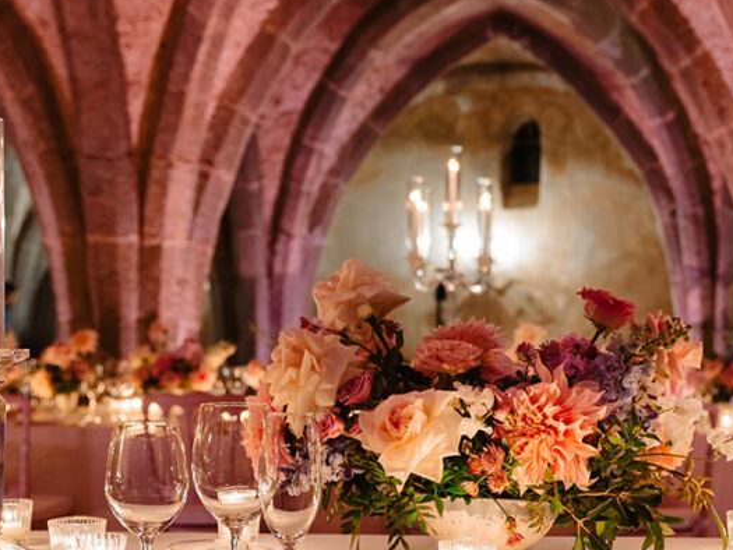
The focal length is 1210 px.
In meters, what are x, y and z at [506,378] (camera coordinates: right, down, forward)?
(0.21, 0.16, 1.83)

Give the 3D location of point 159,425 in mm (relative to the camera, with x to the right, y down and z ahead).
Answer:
(-266, 195, 1588)

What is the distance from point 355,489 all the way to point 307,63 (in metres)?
9.58

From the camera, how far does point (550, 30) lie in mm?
11905

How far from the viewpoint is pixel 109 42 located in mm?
7129

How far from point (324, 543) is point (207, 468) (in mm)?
720

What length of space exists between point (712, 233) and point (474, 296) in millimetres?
4940

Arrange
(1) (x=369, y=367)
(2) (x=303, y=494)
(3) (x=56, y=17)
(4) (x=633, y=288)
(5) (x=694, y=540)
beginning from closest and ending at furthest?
(2) (x=303, y=494), (1) (x=369, y=367), (5) (x=694, y=540), (3) (x=56, y=17), (4) (x=633, y=288)

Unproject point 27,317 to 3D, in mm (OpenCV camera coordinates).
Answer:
(-4610, 584, 16891)

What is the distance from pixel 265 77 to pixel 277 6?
0.47 metres

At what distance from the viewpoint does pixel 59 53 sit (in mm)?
7259

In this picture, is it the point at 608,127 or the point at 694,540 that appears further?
the point at 608,127

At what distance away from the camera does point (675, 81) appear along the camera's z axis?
8371 millimetres

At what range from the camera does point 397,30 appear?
11037 millimetres

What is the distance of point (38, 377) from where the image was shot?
5.61 meters

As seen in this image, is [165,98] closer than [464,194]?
Yes

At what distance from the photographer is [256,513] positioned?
5.24 feet

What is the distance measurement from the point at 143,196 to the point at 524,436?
5.96m

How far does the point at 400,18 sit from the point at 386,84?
1437mm

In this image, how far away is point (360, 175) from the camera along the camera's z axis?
1574 centimetres

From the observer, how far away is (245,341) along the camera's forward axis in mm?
12038

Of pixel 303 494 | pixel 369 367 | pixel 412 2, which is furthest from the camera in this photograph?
pixel 412 2

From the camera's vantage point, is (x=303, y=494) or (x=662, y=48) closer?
(x=303, y=494)
